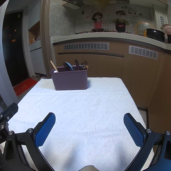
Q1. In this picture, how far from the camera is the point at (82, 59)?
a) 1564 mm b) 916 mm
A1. b

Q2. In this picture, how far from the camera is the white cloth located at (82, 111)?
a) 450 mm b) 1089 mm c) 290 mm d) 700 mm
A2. c

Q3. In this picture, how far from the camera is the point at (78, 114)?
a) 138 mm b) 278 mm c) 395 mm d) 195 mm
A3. b

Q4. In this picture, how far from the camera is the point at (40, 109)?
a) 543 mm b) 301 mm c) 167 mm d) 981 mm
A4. b

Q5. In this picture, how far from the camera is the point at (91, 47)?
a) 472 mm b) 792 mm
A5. b

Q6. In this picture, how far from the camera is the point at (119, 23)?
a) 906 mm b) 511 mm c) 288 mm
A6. a

